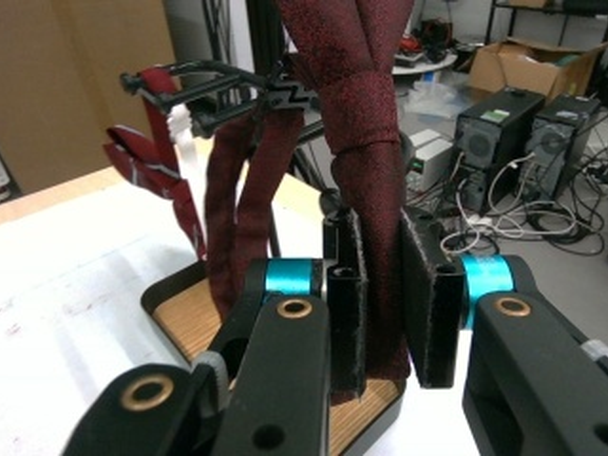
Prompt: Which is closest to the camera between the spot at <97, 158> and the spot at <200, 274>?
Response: Closer: the spot at <200, 274>

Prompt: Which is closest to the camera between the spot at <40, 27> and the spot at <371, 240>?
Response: Closer: the spot at <371, 240>

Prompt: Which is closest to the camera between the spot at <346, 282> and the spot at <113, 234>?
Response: Closer: the spot at <346, 282>

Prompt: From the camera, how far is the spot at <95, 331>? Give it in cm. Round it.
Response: That's 34 centimetres.

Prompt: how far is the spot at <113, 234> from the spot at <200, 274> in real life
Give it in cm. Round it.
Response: My estimate is 14 centimetres.

